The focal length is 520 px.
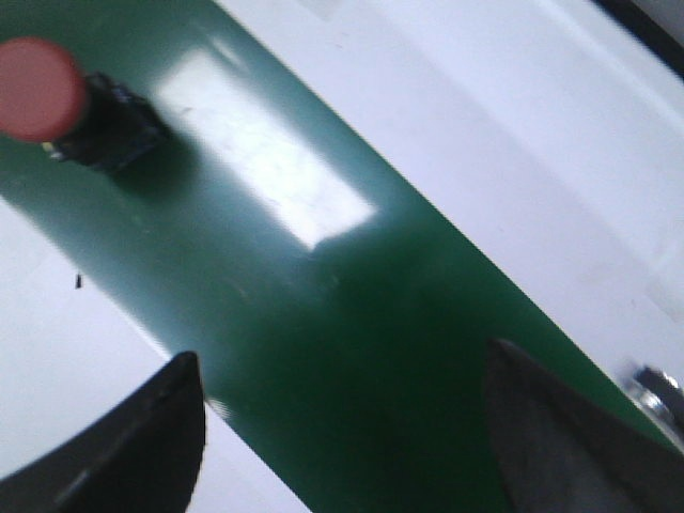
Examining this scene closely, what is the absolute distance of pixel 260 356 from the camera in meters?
0.250

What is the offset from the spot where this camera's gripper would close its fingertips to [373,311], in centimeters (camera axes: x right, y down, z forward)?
(1.4, 0.0, 13.2)

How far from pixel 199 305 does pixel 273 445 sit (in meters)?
0.075

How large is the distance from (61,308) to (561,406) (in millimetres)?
320

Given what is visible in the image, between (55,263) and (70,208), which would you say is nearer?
(70,208)

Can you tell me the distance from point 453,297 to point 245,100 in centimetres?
13.8

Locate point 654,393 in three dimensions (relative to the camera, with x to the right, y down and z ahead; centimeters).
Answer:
(16.7, 7.9, 28.0)

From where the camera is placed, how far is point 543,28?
1.064ft

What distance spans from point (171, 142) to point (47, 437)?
20.5 centimetres

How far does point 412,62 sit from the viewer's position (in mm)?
324

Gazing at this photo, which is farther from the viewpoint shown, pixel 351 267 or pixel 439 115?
pixel 439 115

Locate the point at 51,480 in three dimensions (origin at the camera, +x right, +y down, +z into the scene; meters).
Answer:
(-0.037, 0.030, 0.068)

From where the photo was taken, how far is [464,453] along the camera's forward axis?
0.247 meters

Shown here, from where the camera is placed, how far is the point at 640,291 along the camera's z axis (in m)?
0.316

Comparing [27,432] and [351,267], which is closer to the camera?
[351,267]

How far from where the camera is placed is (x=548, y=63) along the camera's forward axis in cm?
32.3

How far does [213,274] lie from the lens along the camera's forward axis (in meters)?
0.251

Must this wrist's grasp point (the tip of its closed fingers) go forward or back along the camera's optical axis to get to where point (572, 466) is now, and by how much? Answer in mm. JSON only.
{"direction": "back", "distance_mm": 40}

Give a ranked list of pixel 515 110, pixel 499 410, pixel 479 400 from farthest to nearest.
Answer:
1. pixel 515 110
2. pixel 479 400
3. pixel 499 410

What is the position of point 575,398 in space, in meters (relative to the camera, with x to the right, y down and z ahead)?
(0.039, 0.025, 0.088)

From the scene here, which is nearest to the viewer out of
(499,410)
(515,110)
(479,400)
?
(499,410)

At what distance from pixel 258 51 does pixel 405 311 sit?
0.475ft

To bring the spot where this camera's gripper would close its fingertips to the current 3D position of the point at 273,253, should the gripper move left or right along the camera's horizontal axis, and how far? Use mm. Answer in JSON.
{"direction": "left", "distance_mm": 34}

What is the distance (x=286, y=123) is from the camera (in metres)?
0.255

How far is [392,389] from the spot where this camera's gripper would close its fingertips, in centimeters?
13.8

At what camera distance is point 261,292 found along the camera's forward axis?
0.822 ft

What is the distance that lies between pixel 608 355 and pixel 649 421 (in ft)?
0.232
